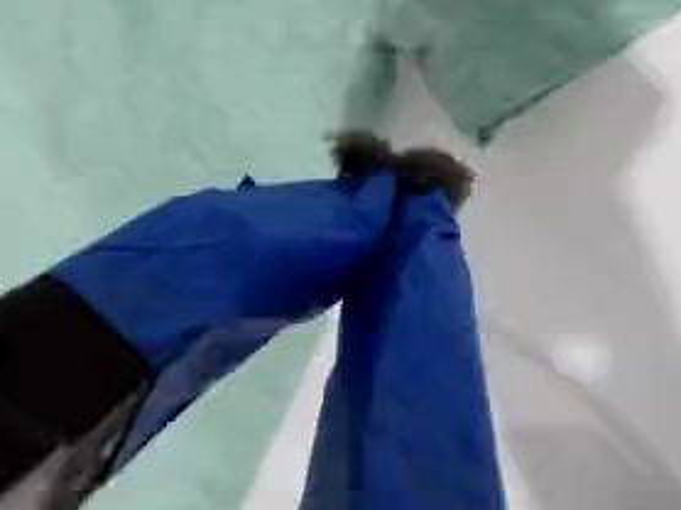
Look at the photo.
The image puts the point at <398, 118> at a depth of 32.3 cm.
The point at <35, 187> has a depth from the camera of 37.3 cm.
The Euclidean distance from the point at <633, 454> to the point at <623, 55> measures 10.3 cm.
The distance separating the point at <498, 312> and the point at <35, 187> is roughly 15.0 cm.
